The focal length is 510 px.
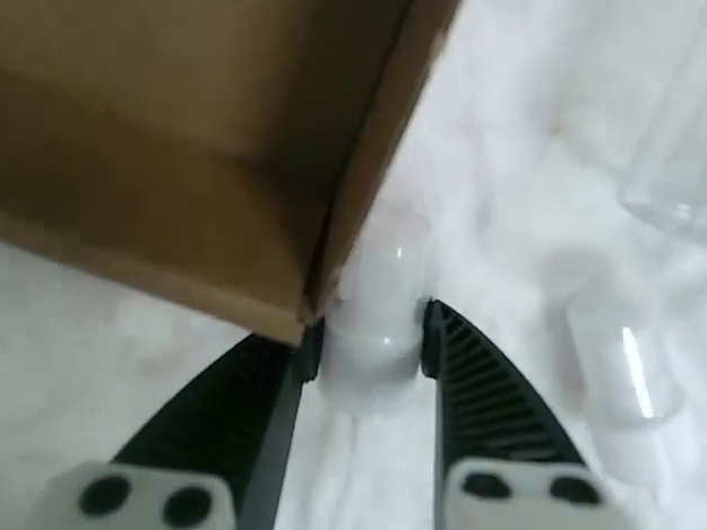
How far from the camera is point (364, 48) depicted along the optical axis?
108 mm

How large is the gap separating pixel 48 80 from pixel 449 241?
0.322ft

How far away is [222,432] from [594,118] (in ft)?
0.338

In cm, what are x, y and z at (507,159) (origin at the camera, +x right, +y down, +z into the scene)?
(3.6, -2.5, 11.9)

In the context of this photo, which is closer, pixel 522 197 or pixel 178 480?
pixel 178 480

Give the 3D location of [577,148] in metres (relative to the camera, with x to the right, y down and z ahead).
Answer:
(0.052, -0.027, 0.117)

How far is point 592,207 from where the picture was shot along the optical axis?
0.395 ft

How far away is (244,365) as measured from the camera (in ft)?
0.361

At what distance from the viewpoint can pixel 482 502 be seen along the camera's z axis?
2.89 inches

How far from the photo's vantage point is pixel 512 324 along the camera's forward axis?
0.133 m

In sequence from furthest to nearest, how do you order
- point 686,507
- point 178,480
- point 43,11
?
point 686,507 > point 43,11 > point 178,480

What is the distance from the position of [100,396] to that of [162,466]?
0.074 m

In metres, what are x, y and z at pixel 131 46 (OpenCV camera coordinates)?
(-0.048, -0.047, 0.110)

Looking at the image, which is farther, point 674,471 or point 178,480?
point 674,471

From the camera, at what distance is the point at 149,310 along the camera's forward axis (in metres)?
0.136

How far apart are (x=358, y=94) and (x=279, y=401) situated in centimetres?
6.7

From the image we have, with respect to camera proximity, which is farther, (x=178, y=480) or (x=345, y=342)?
(x=345, y=342)

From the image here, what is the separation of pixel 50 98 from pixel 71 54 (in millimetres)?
11

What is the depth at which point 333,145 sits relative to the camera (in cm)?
11.5

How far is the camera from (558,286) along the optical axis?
12.8cm

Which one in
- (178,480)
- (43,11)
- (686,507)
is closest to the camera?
(178,480)

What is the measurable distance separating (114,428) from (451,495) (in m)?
0.112

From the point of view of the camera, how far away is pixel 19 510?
0.531 ft
